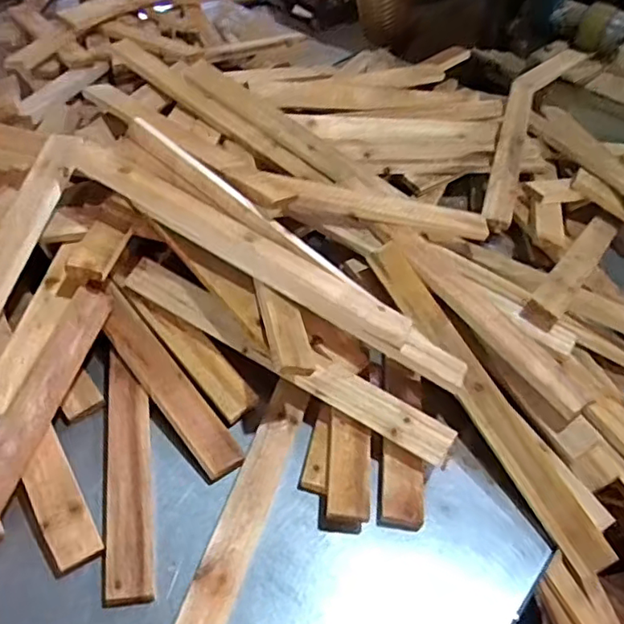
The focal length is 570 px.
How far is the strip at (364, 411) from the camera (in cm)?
72.8
